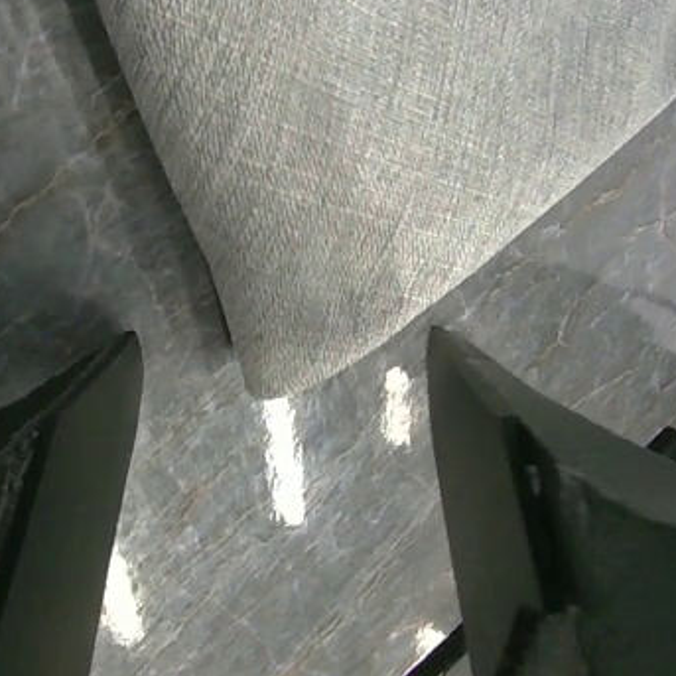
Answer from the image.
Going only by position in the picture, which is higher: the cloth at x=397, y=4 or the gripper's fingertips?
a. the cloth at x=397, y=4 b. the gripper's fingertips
a.
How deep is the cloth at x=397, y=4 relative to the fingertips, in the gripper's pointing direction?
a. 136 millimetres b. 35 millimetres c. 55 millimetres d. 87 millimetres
c.
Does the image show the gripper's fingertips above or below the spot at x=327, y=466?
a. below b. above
b.
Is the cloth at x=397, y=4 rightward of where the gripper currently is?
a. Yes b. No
a.
